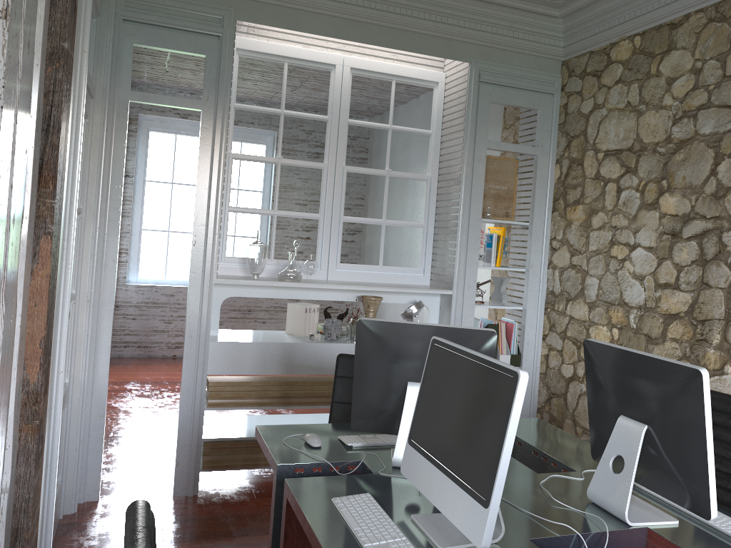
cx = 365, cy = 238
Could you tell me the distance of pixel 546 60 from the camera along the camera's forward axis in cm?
421

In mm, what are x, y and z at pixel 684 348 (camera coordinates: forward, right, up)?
(3138, 1583, -546)

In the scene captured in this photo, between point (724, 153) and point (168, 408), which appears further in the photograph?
point (168, 408)

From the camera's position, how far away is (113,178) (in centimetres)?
333

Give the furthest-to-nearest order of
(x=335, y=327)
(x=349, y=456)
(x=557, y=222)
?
(x=557, y=222)
(x=335, y=327)
(x=349, y=456)

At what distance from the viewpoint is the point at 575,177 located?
404 centimetres

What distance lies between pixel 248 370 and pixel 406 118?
194 centimetres

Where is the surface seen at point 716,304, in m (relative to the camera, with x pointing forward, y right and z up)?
(2.99, 1.66, -0.31)

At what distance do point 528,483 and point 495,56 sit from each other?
284 centimetres

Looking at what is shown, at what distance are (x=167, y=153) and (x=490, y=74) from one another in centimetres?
434

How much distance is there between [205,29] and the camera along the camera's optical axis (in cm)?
345

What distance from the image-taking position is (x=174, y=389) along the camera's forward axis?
5.70 m

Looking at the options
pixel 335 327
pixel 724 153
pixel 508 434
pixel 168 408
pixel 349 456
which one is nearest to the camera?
pixel 508 434

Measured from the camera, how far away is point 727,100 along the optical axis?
3009mm

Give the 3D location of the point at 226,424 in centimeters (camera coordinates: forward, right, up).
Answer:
(381, -84, -112)

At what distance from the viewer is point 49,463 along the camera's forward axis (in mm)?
2078

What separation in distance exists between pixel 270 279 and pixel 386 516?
2.22 meters

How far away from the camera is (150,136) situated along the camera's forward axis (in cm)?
709

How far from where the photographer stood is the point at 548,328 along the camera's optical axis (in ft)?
13.7

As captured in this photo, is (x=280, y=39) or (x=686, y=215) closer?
(x=686, y=215)

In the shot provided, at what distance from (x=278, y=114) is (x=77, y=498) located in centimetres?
242

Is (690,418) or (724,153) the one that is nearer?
(690,418)

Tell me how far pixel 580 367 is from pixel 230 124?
2600 millimetres
